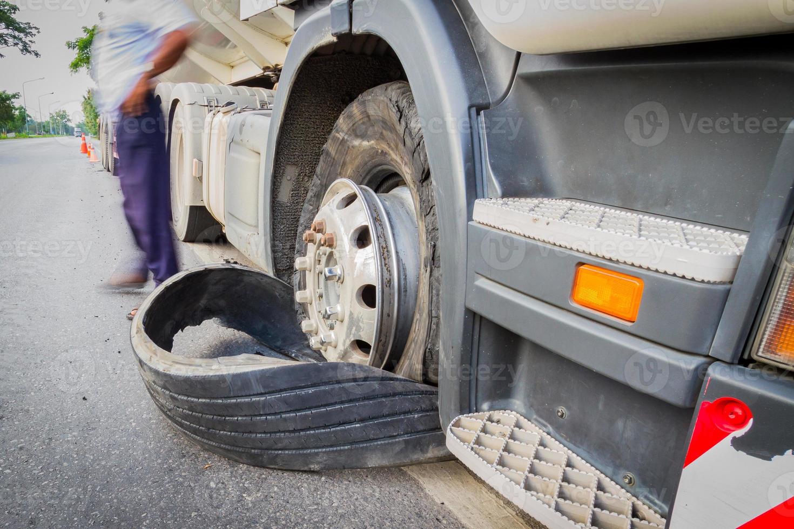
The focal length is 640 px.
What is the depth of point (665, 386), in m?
0.981
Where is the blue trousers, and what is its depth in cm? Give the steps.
Location: (148, 189)
Edge pixels: (149, 96), (159, 283)
Apparent size = √((159 − 149)² + (283 − 96)²) = 187 px
True size ≈ 95.8 cm
Distance = focal length × true size ÷ apparent size = 640 × 95.8 ÷ 187 = 327.9 cm
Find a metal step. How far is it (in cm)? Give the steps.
Location: (619, 236)
Edge pixels: (474, 205), (741, 258)
Apparent size = √((741 − 474)² + (258 − 205)²) = 272 px
True size ≈ 44.0 cm
Distance = focal length × true size ÷ apparent size = 640 × 44.0 ÷ 272 = 103.5 cm
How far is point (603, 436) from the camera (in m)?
1.198
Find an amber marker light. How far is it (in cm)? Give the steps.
Location: (607, 292)
Edge pixels: (573, 279), (639, 303)
Apparent size = √((639 − 573)² + (303 − 279)²) = 70 px
True size ≈ 11.5 cm
Distance = focal length × true size ÷ apparent size = 640 × 11.5 ÷ 70 = 105.1 cm
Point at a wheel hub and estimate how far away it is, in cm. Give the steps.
Location: (361, 273)
Edge pixels: (356, 363), (365, 187)
Apparent size = √((365 − 356)² + (363 − 187)²) = 176 px
True size ≈ 50.6 cm
Distance = focal length × true size ÷ apparent size = 640 × 50.6 ÷ 176 = 184.0 cm
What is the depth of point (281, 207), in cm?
238.8
